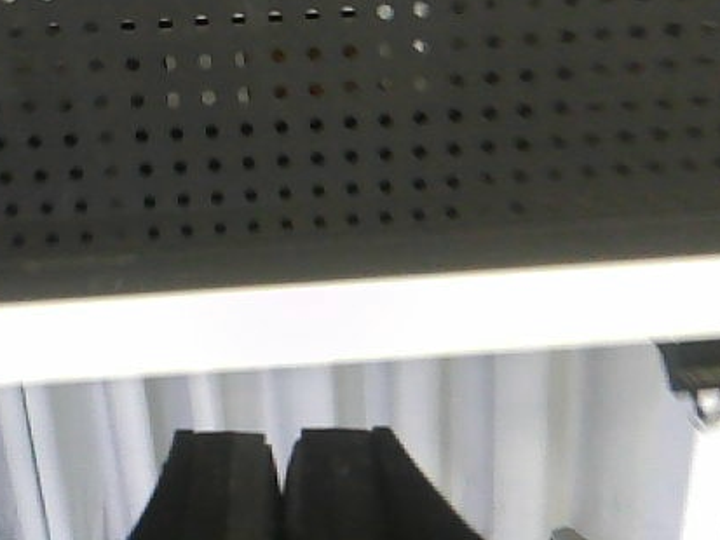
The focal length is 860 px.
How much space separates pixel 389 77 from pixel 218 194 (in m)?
0.097

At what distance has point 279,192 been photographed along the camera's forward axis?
41.0cm

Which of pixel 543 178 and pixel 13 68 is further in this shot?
pixel 543 178

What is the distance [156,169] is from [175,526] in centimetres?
31.9

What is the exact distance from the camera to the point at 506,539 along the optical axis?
1382 millimetres

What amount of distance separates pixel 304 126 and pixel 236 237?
0.064 m

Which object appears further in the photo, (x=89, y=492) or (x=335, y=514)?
(x=89, y=492)

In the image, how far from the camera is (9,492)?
4.158 ft

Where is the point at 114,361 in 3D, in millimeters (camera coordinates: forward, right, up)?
(400, -116, -44)

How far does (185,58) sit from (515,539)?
117.6 centimetres

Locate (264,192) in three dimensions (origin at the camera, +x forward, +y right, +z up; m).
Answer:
(0.404, -0.045, 0.037)

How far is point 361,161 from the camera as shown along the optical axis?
0.405 meters

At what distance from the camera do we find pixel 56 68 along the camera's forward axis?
0.367 m

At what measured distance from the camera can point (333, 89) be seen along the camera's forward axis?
39.1 centimetres

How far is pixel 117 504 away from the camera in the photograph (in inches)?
51.32

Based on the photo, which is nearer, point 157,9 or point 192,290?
point 157,9

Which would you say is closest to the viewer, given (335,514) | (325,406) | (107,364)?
(335,514)

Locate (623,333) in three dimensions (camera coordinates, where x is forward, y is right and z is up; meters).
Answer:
(0.428, 0.125, -0.031)

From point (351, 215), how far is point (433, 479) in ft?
3.145

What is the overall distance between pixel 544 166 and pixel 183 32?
7.08 inches

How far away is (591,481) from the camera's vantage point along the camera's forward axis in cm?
140.0

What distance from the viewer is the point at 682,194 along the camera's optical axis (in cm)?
43.6

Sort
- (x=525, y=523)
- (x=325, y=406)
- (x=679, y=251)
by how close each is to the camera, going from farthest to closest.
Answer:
(x=525, y=523) → (x=325, y=406) → (x=679, y=251)
